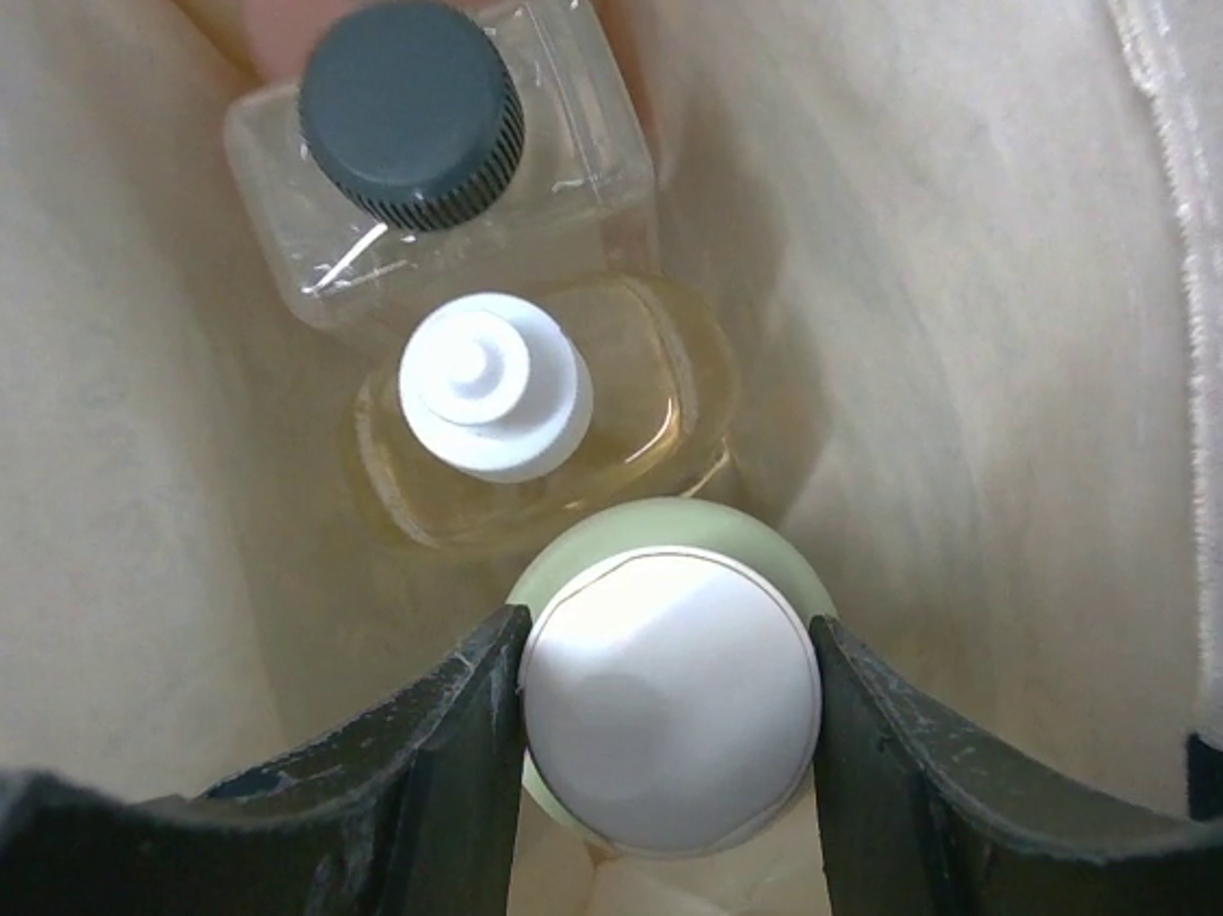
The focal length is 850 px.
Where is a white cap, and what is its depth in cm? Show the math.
Pixel: (496, 395)
Edge pixels: (410, 344), (585, 431)
Apparent span = √((585 − 410)² + (431 − 344)²) = 195 px
Real span ≈ 3.0 cm
Distance from the camera = focal length × real span ÷ apparent span = 850 × 3.0 ÷ 195 = 13.1 cm
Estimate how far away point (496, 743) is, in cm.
10.8
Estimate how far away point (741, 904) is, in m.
0.279
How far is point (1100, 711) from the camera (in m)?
0.129
